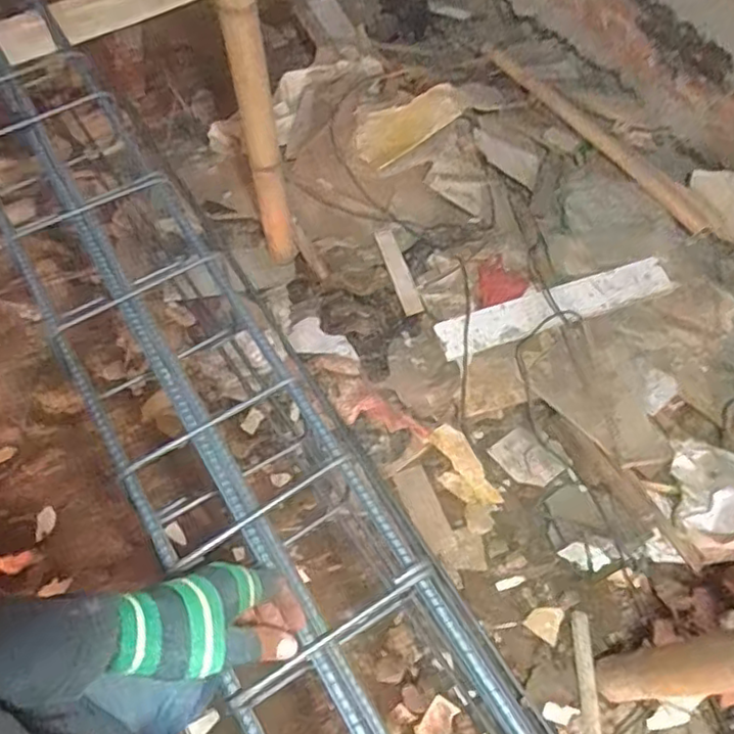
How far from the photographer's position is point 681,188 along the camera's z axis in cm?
184.4

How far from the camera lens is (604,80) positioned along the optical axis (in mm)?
2108

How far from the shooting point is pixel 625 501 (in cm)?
143.5

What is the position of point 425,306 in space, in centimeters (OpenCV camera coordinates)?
(14.4, -14.9, 159.7)

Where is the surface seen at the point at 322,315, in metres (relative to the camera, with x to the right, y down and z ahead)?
(-0.110, -0.128, 1.619)

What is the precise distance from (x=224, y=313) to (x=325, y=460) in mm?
526

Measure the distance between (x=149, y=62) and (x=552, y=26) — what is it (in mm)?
1401

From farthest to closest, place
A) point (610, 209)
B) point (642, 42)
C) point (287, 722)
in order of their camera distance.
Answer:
1. point (642, 42)
2. point (610, 209)
3. point (287, 722)

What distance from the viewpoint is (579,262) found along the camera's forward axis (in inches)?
65.02

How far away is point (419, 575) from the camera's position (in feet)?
4.521

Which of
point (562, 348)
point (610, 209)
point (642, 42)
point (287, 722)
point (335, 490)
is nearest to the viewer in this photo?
point (287, 722)

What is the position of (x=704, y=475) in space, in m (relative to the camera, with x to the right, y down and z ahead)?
(0.774, 0.249, 1.494)

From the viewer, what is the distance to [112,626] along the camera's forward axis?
1.396 feet

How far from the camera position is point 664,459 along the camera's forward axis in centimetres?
145.9

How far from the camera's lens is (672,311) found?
164.2 cm

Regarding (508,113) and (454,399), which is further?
(508,113)

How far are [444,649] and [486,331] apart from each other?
0.712 meters

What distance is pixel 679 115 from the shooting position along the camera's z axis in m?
1.889

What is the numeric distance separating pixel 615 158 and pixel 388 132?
68.0cm

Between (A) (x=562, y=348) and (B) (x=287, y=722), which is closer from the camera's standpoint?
(B) (x=287, y=722)

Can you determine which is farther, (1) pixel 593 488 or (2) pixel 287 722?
(1) pixel 593 488

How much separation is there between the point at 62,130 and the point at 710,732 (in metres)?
2.216

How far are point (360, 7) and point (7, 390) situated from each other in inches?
70.90
